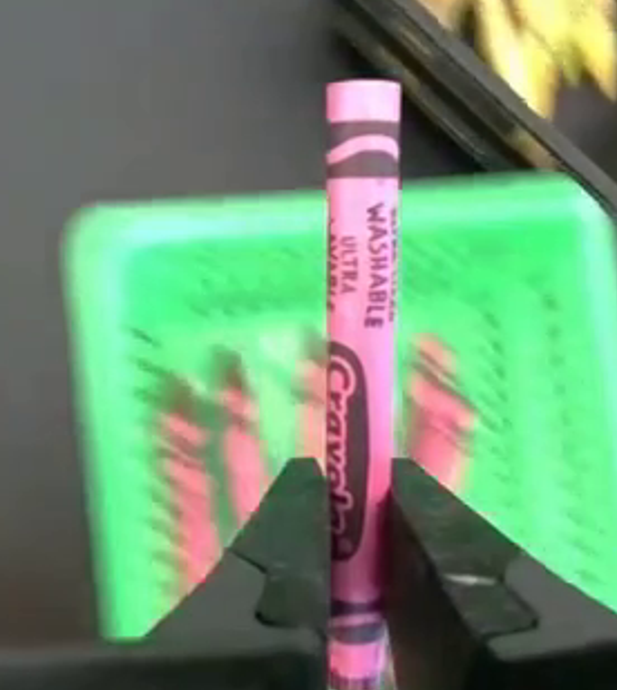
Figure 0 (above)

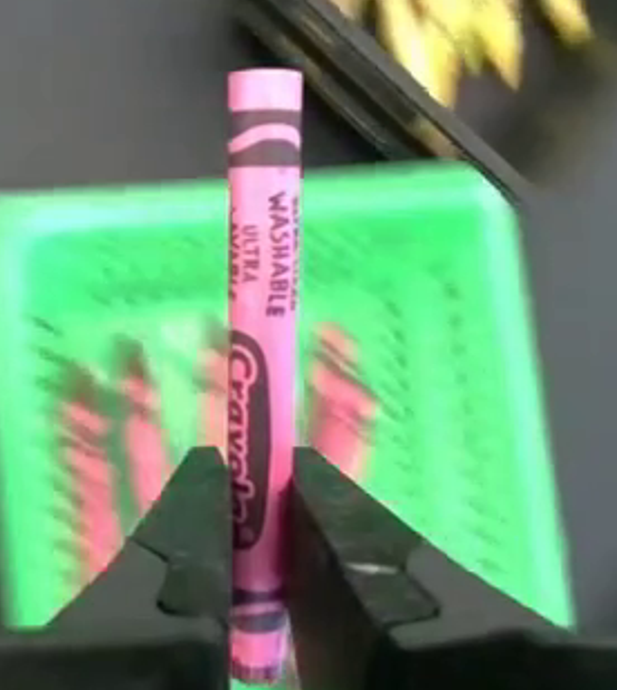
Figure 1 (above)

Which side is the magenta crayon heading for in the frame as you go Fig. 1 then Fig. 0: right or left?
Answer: right
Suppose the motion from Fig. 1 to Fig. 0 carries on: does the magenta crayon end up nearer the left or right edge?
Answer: right
